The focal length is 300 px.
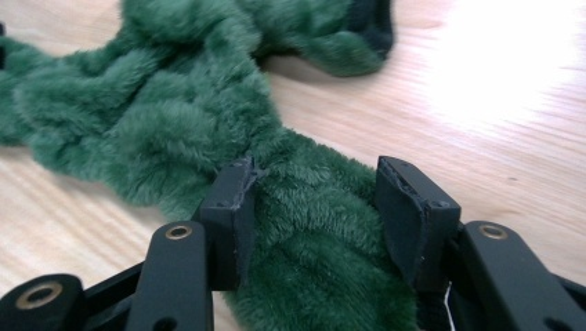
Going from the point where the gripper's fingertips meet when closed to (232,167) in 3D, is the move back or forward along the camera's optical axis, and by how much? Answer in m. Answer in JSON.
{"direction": "back", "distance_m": 0.023}

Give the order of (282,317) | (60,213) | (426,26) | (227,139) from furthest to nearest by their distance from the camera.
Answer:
(426,26) > (60,213) > (227,139) > (282,317)

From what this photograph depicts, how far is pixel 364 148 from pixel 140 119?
0.086m

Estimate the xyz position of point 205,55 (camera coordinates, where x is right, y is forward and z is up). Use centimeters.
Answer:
(-3.6, 12.2, 4.5)

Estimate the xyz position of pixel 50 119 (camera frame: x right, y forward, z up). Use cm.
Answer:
(-9.3, 11.5, 1.8)

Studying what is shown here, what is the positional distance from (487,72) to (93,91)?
6.78 inches

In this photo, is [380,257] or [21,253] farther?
[21,253]

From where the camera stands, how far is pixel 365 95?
0.140 metres

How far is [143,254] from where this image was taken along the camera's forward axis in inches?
4.33

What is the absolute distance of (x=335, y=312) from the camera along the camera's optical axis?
79mm

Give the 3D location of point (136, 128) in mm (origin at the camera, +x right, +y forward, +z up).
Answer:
(-53, 102, 12)

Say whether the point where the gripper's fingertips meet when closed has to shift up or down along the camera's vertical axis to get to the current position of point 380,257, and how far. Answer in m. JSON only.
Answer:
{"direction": "down", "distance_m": 0.020}

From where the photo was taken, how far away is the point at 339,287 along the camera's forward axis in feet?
0.268

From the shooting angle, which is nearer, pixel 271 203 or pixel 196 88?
pixel 271 203

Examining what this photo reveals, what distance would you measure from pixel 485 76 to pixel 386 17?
0.055m

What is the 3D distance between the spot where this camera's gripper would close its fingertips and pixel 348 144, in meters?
0.026

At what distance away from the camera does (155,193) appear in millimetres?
100

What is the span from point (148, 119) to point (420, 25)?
0.146m

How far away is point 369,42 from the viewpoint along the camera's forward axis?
0.139 meters

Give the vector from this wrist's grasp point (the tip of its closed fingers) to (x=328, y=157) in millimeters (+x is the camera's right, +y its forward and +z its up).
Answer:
(3, -11, 9)

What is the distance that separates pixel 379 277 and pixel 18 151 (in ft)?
0.554

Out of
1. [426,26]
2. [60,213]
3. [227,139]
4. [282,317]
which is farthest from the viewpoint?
[426,26]

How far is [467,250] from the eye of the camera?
0.201 ft

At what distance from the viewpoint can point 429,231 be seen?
6.8 cm

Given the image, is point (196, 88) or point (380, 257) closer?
point (380, 257)

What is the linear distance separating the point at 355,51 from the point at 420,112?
4.0 cm

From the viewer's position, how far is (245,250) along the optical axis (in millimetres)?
76
